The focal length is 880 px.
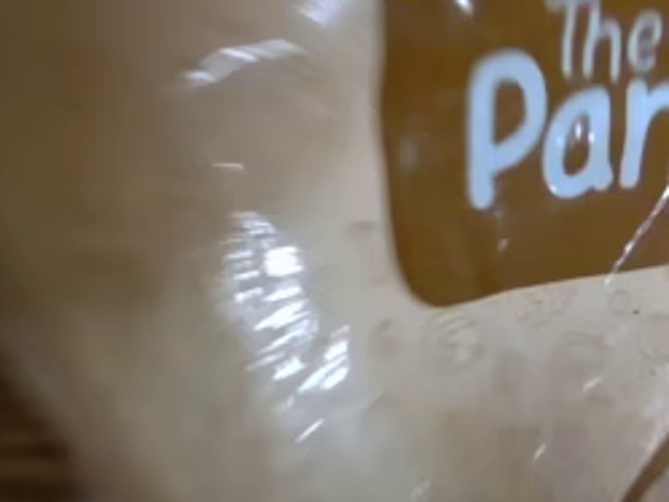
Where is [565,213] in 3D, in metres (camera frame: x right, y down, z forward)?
(0.029, -0.005, 0.109)

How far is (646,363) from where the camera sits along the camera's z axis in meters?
0.118

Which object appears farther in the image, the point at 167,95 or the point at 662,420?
the point at 662,420

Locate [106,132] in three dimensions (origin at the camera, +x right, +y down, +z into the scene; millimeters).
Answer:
(-24, -12, 97)

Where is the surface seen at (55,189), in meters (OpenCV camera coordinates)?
(-0.030, -0.006, 0.098)

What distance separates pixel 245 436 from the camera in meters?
0.108

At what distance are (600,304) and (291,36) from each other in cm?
5.3

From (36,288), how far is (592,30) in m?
0.070

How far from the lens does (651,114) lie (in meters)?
0.108

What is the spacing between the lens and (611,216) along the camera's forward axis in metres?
0.111

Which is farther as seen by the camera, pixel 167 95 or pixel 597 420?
pixel 597 420

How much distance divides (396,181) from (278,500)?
0.143ft

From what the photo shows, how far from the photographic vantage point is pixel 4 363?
10.3 centimetres

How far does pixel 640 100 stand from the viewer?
0.107 meters

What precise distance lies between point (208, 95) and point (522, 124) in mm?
37

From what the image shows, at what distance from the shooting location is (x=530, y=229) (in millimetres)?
109

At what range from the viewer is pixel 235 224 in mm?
102

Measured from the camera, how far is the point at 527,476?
0.388ft

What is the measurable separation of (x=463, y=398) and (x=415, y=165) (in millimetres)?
32
